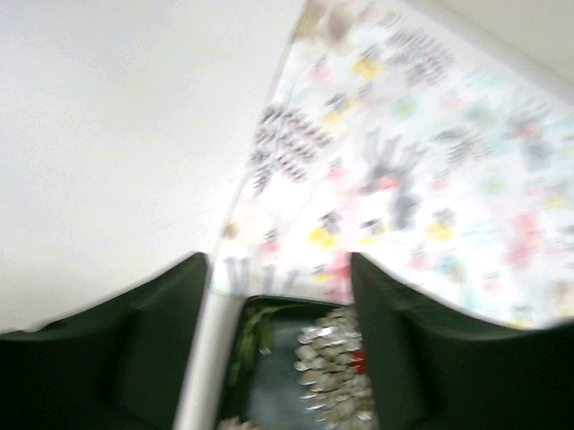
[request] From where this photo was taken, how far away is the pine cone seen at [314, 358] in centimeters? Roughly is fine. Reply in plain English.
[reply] Estimated at 34 centimeters.
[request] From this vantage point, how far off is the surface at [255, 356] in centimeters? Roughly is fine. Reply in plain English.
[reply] I'd say 32 centimeters.
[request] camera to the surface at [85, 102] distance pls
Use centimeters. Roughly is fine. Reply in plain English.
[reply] 31 centimeters or so.
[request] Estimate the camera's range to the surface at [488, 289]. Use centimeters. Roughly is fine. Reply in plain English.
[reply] Roughly 42 centimeters.
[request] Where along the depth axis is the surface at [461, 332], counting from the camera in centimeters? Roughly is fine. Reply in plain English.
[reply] About 6 centimeters from the camera.
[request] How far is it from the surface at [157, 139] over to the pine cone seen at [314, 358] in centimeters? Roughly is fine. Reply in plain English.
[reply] Best guess: 26 centimeters.
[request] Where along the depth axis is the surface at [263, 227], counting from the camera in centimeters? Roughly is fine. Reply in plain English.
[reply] It's about 35 centimeters away.
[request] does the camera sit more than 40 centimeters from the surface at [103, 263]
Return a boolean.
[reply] False
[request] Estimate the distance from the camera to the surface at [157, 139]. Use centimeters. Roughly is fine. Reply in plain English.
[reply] I'd say 33 centimeters.
